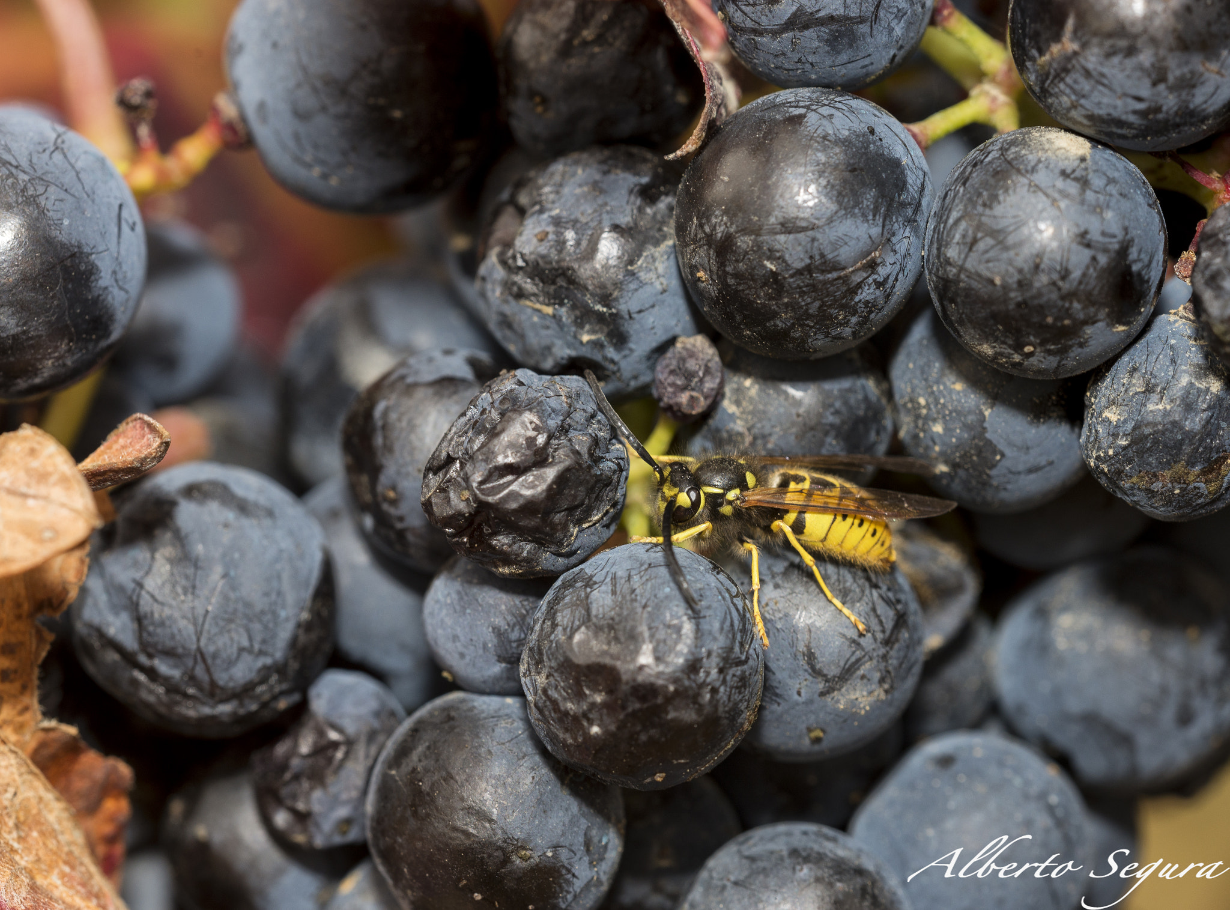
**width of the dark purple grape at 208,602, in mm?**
14 millimeters

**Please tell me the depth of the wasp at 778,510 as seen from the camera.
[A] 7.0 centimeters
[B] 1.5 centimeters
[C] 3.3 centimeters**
A

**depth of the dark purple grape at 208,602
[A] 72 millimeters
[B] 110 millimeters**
A

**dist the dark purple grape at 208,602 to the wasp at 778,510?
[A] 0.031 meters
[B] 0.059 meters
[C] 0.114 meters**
A

